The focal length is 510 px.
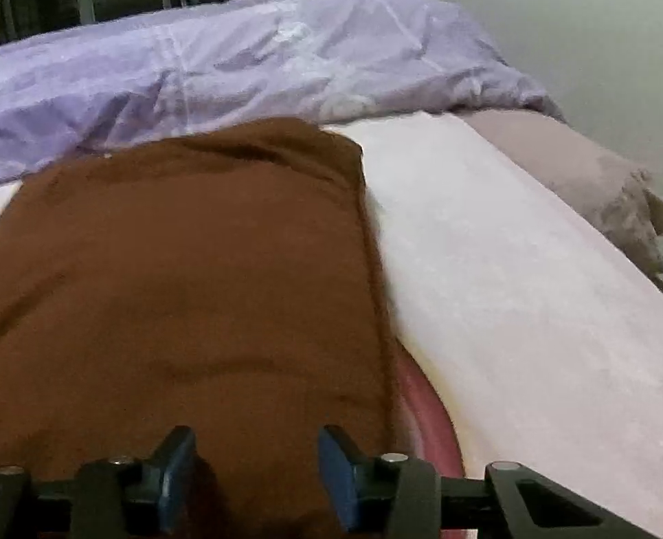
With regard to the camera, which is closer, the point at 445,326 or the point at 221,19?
the point at 445,326

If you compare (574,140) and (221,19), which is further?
(221,19)

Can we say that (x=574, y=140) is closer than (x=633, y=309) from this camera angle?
No

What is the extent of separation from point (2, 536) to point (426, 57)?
0.83 m

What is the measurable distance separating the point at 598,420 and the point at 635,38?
111.1 centimetres

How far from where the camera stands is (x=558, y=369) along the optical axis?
0.29 meters

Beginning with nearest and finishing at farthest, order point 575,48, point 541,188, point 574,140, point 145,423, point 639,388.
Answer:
point 145,423
point 639,388
point 541,188
point 574,140
point 575,48

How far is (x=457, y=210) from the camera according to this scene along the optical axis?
1.474 ft

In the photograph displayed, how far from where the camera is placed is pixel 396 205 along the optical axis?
45.5cm

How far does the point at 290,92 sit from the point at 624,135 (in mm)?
933

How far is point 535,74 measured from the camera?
53.09 inches

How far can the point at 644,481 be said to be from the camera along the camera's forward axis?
8.90 inches

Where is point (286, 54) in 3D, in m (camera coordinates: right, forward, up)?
(-0.058, 0.719, 0.322)

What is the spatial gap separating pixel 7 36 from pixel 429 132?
8.182ft

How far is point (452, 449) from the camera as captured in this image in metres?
0.25

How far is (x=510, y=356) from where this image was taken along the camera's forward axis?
0.30m

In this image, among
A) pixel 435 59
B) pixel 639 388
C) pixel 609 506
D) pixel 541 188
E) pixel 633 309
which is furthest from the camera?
pixel 435 59

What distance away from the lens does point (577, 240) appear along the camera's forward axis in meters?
0.42

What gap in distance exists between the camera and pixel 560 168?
1.837 ft

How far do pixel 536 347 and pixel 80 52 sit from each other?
0.77 meters

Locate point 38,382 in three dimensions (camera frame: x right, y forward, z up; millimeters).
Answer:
(-96, 147, -37)

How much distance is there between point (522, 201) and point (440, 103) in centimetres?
24.9

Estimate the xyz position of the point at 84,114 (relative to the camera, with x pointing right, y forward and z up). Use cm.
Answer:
(-29.2, 55.4, 19.6)
